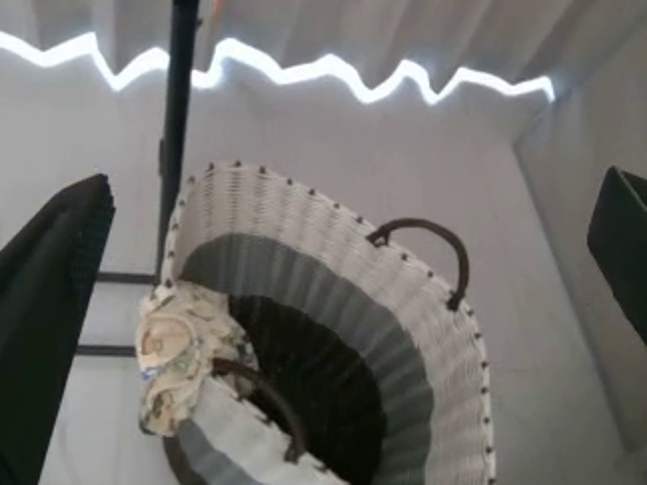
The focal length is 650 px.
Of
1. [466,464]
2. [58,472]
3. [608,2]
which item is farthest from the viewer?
[608,2]

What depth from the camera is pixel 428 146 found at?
157.8 cm

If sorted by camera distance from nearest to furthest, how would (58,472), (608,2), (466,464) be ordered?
(466,464) → (58,472) → (608,2)

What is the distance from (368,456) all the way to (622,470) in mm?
612

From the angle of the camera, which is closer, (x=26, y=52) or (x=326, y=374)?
(x=326, y=374)

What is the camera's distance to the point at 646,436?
4.279ft

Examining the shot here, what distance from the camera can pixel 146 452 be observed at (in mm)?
1074

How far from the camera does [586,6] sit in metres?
1.362

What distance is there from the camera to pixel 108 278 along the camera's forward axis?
1184mm

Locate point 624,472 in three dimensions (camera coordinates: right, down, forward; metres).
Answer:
(0.598, 0.457, 1.321)

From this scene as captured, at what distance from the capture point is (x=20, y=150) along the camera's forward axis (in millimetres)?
1272

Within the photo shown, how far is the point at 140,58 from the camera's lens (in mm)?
1441

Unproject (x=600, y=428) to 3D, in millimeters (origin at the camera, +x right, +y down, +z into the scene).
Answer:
(565, 379, 1353)

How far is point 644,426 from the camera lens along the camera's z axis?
4.289 feet

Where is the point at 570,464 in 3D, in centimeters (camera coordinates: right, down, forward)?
(48.4, 43.5, 130.2)

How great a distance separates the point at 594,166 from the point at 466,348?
31.15 inches

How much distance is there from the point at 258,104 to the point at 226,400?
3.109 feet

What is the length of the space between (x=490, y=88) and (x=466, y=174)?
251mm

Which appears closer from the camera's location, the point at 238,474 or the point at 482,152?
the point at 238,474

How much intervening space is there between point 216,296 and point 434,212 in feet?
2.782

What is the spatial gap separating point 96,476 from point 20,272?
3.286ft

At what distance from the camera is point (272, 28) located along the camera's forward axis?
1.449m

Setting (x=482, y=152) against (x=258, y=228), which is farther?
(x=482, y=152)
